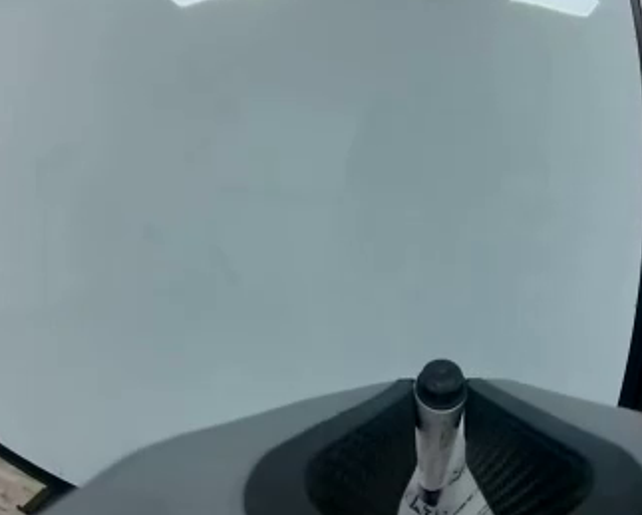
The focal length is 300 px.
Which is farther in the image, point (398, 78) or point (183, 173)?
point (183, 173)

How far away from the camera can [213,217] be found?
7.40 inches

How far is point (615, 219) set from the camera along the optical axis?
0.15 metres

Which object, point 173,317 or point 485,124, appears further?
point 173,317

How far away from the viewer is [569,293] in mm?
162

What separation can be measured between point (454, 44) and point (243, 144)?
151mm

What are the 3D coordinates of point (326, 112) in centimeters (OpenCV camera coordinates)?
(0.0, -8.7, 17.4)

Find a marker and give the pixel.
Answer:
(438, 432)

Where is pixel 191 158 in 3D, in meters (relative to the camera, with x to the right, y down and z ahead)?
(-0.082, -0.059, 0.187)

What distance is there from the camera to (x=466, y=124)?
162mm

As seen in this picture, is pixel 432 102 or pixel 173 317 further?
pixel 173 317

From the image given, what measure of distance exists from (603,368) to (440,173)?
210mm

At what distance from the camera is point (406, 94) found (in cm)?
16.6

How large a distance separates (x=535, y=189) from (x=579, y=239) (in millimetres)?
53

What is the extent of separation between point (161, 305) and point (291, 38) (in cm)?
18.5

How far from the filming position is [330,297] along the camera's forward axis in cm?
18.3

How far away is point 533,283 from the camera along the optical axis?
0.17 m

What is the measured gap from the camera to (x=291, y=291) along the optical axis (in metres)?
0.19
